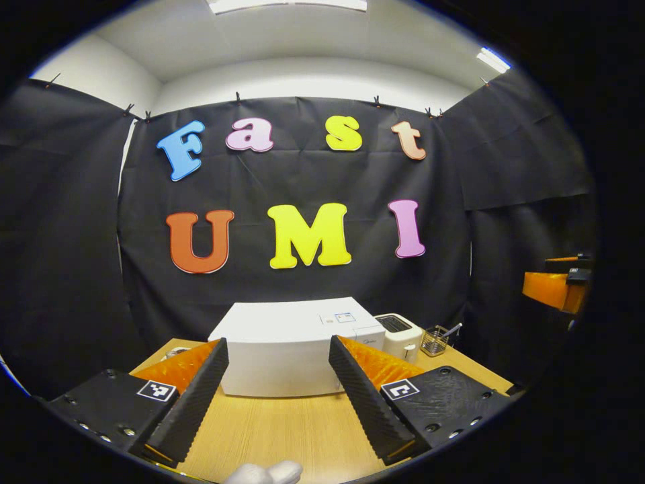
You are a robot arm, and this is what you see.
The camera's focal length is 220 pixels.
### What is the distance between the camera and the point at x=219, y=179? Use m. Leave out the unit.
0.812

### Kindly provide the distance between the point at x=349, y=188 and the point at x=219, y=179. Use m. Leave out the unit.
0.579

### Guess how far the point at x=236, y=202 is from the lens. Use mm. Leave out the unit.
827

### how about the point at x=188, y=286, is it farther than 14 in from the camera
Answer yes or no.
Yes.

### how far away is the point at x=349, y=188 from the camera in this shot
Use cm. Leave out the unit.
94.1

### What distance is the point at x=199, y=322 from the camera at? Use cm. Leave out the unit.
73.8

